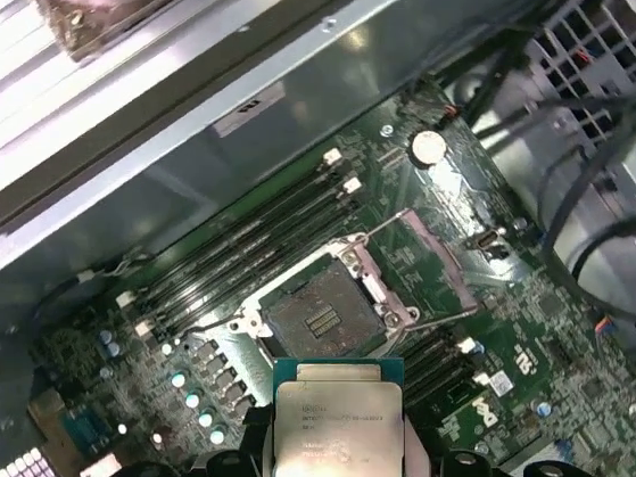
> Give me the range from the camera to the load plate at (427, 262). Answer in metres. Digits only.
0.28
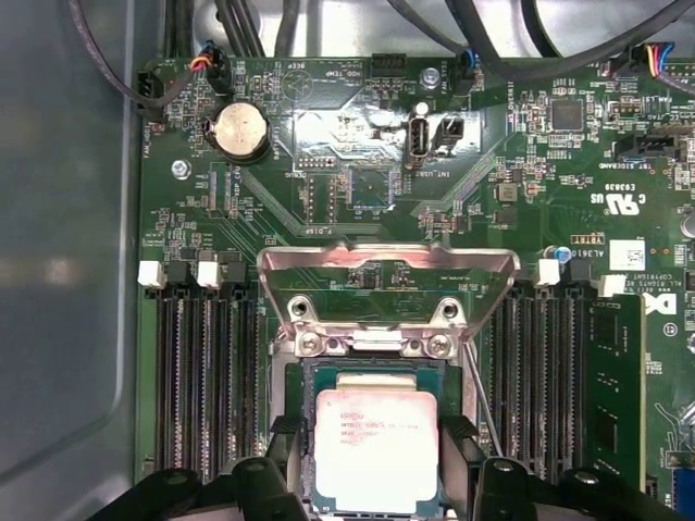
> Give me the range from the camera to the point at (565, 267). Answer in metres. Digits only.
0.15
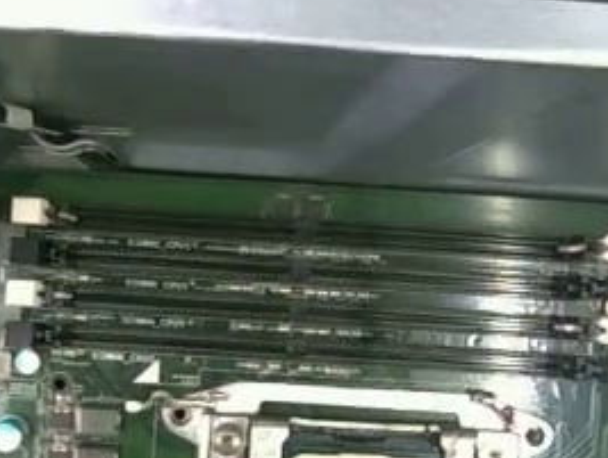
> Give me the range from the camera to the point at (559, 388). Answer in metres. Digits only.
0.25
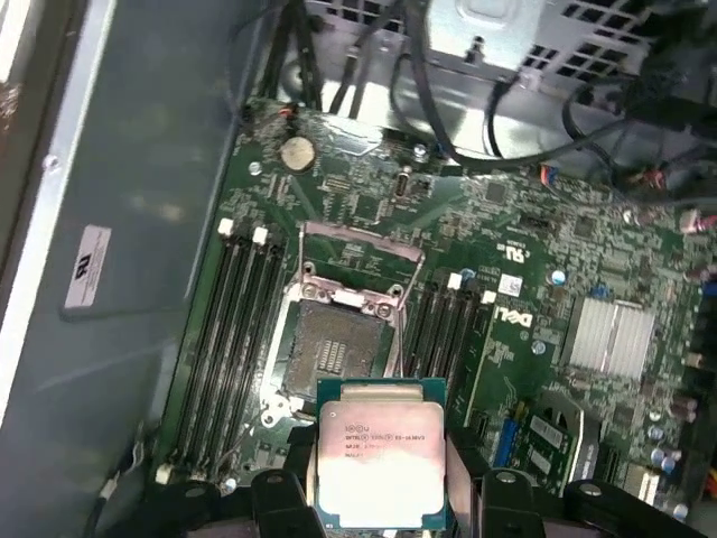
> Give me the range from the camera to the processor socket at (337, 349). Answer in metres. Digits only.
0.27
